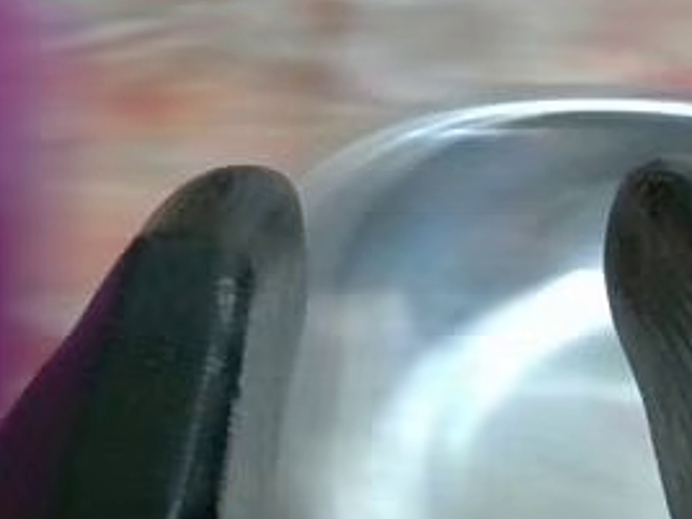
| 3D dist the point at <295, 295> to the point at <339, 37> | 269 mm |
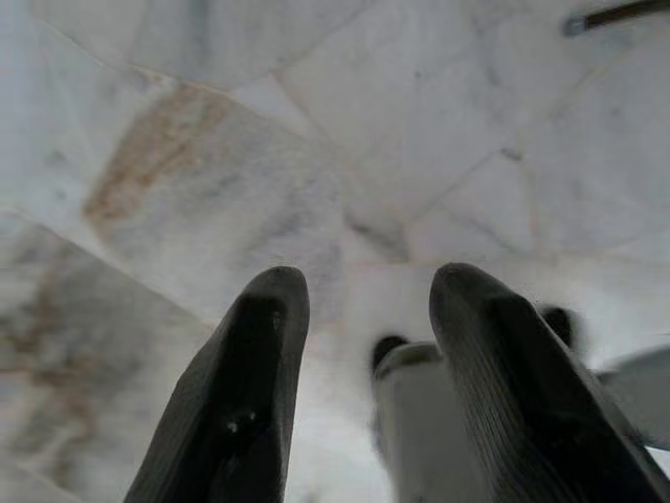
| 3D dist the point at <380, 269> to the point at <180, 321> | 320 mm |
